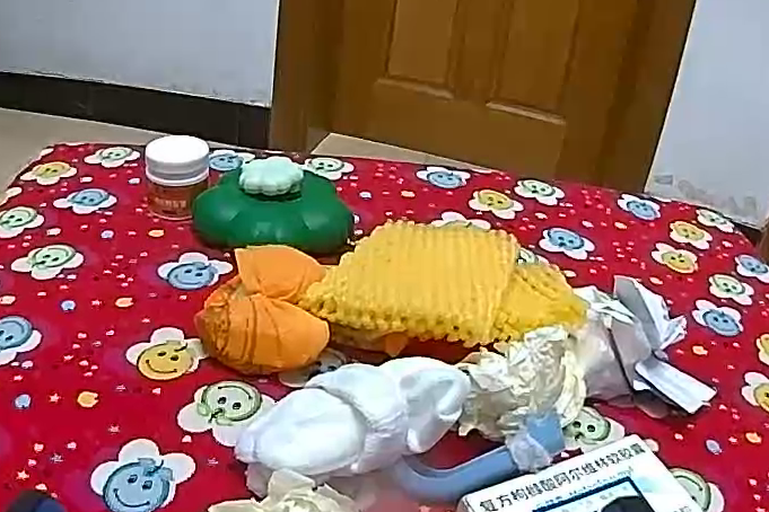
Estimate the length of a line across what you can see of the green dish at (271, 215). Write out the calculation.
Physical size ≈ 9.3 cm
Edges: (198, 197), (354, 214)
Size in the image = √((354 - 198)² + (214 - 197)²) = 157 px
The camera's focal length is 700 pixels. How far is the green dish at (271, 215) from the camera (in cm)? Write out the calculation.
Distance from the camera = focal length · physical size / size in the image = 700 · 9.3 / 157 = 41.5 cm
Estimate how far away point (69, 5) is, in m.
1.737
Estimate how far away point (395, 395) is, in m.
0.245
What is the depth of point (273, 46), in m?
1.676
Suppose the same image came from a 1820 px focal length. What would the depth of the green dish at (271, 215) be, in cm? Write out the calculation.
Distance from the camera = focal length · physical size / size in the image = 1820 · 9.3 / 157 = 107.8 cm
